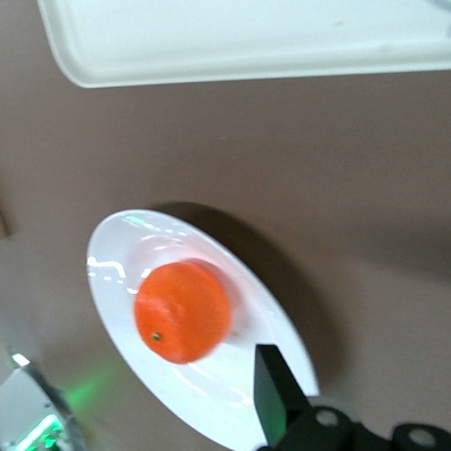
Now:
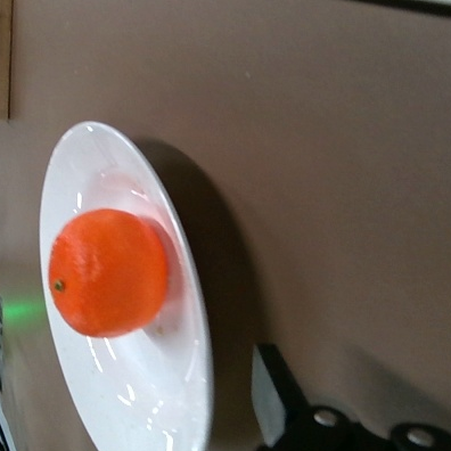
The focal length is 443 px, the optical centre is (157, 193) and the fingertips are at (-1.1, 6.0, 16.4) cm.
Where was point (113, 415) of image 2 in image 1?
[229, 417]
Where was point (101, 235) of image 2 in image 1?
[170, 286]
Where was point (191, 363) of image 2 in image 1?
[272, 343]
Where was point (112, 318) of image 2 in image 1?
[206, 339]
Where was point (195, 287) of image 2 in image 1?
[258, 285]
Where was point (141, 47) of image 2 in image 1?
[127, 143]
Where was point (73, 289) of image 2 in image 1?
[170, 333]
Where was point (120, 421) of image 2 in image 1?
[238, 419]
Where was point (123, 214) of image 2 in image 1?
[173, 265]
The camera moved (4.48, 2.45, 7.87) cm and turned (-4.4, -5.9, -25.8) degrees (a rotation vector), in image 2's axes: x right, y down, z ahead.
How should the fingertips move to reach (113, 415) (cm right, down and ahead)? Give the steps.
In image 1: (229, 417)
Lens distortion: small
Without the rotation = (229, 417) rotated by (4.4, 5.9, 25.8) degrees = (176, 397)
Shift in x = 176 - 113 = 63 px
Pixels from centre = 176 - 157 = 19 px
Depth = (focal length * move right - pixels from centre * move ahead) / shift = (443 * 4.48 - 19 * 7.87) / 63 = (1984.64 - 149.53) / 63 = 1835.11 / 63 = 29.1 cm
Right of the camera ~ -2.9 cm
Down from the camera ~ 14.8 cm
From the fingertips = (right, down, depth) - fingertips = (-2.9, 14.8, 29.1) - (-1.1, 6.0, 16.4) = (-1.8, 8.8, 12.7) cm
Would the fingertips close on that exact spot? no
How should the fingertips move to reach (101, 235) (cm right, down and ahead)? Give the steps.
In image 1: (170, 286)
Lens distortion: small
Without the rotation = (170, 286) rotated by (4.4, 5.9, 25.8) degrees = (180, 259)
Shift in x = 180 - 101 = 79 px
Pixels from centre = 180 - 157 = 23 px
Depth = (focal length * move right - pixels from centre * move ahead) / shift = (443 * 4.48 - 23 * 7.87) / 79 = (1984.64 - 181.01) / 79 = 1803.63 / 79 = 22.8 cm
Right of the camera = (x - centre x) * depth / focal length = (101 - 157) * 22.8 / 443 = -2.9 cm
Down from the camera = (y - centre y) * depth / focal length = (235 - 193) * 22.8 / 443 = 2.2 cm
From the fingertips = (right, down, depth) - fingertips = (-2.9, 2.2, 22.8) - (-1.1, 6.0, 16.4) = (-1.8, -3.8, 6.4) cm
Would the fingertips close on that exact spot? no
